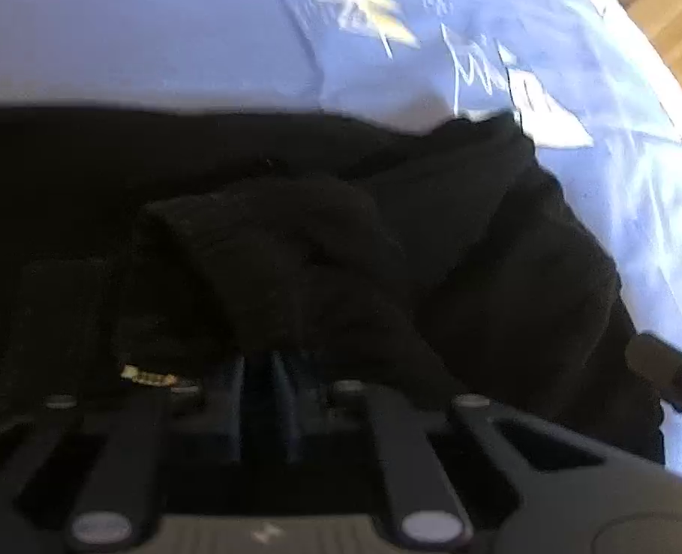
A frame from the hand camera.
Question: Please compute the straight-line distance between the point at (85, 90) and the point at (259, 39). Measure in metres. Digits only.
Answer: 0.106

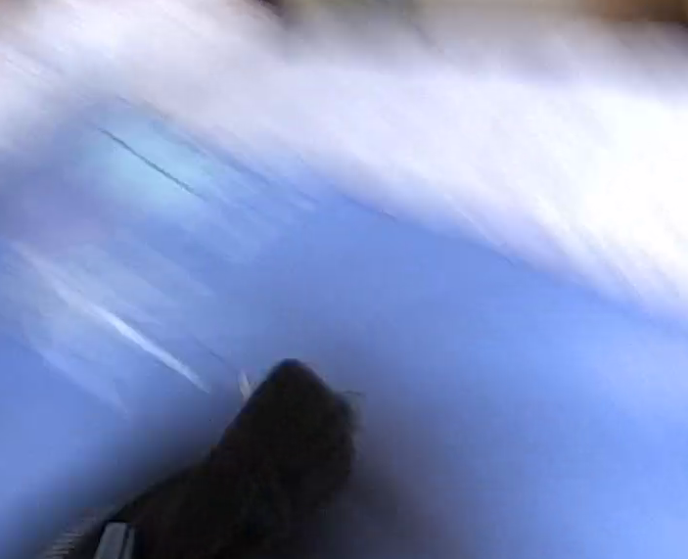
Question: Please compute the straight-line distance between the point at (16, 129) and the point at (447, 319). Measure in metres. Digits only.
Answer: 0.557

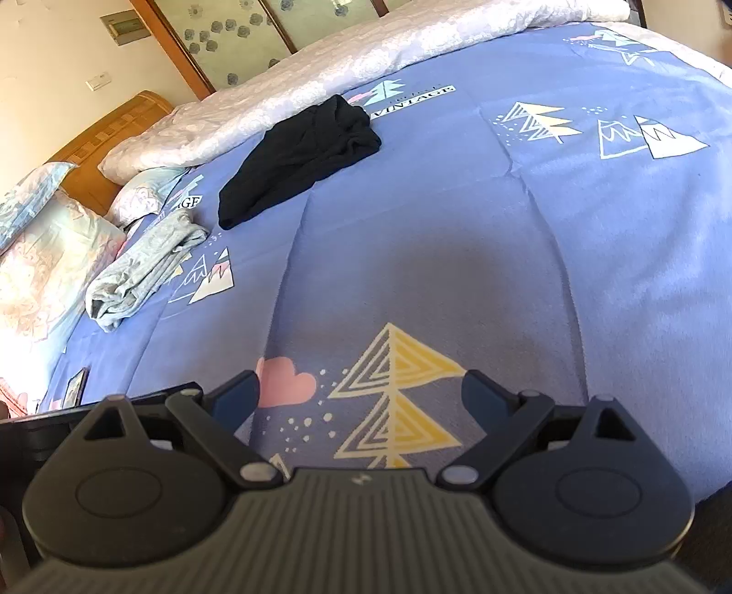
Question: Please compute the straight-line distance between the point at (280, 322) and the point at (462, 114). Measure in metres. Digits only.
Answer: 0.381

